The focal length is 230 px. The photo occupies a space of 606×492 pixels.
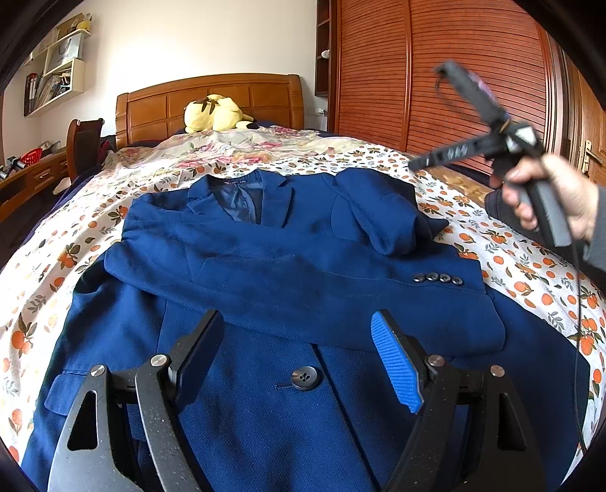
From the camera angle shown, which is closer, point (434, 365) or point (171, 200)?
point (434, 365)

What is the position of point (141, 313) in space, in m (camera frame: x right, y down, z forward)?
(-0.135, 0.051, 0.165)

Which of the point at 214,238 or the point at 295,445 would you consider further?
the point at 214,238

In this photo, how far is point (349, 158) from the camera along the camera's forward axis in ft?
2.399

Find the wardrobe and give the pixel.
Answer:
[474, 47]

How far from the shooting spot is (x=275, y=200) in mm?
401

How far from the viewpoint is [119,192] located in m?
0.489

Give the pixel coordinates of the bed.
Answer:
[530,273]

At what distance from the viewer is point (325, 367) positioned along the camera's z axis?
0.142 metres

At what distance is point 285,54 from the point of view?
136.5 centimetres

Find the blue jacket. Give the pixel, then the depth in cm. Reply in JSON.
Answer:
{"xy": [303, 273], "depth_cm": 23.3}

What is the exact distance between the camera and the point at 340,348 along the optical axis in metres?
0.156

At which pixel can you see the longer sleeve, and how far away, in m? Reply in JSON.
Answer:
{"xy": [341, 280], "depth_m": 0.221}

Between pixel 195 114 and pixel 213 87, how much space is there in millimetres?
361

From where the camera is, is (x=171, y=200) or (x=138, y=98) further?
(x=138, y=98)

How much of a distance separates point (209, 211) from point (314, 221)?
17.8cm

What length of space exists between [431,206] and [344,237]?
26.4 cm

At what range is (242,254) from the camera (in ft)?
0.858

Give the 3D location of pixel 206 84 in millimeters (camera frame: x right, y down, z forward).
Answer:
(-656, -1224, 1253)

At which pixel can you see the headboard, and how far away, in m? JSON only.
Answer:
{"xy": [212, 86], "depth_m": 1.274}

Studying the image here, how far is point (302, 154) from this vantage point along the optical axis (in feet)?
2.665

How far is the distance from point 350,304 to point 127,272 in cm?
22.7
